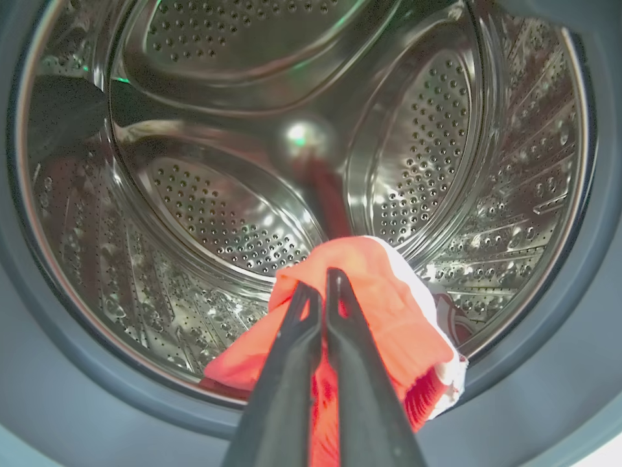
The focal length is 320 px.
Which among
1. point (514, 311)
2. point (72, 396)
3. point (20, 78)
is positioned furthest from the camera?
point (514, 311)

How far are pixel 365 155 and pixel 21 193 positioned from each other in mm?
340

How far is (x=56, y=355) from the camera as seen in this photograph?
16.4 cm

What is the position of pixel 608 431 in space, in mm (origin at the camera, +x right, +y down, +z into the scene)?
(144, 96, 141)

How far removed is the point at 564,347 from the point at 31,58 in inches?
11.46

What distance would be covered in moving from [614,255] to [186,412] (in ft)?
0.860

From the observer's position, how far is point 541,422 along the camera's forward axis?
0.165 metres

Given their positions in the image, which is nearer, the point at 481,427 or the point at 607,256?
the point at 607,256

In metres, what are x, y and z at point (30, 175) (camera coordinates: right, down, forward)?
(-0.141, -0.029, 0.157)

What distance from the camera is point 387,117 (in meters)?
0.378

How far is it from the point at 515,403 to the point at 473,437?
33 mm

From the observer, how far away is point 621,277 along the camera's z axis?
0.133 meters

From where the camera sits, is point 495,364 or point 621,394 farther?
point 495,364

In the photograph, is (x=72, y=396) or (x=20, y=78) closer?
(x=20, y=78)

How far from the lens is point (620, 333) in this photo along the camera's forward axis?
0.134 metres

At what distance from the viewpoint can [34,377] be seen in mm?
147

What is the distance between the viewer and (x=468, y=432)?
0.191 meters

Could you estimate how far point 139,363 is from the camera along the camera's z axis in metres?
0.218

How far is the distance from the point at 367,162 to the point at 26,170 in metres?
0.339

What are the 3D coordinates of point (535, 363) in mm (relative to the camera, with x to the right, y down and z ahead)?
(133, 77, 180)

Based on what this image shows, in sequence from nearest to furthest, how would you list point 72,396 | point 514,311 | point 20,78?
1. point 20,78
2. point 72,396
3. point 514,311

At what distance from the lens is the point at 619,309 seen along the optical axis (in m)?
0.135

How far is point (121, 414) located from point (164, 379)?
0.140 ft
